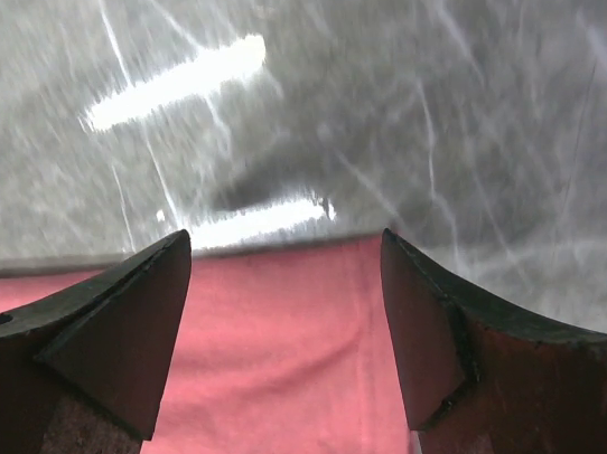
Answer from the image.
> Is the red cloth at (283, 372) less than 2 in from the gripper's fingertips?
no
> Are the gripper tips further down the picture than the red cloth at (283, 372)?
no
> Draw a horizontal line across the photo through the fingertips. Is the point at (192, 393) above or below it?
below
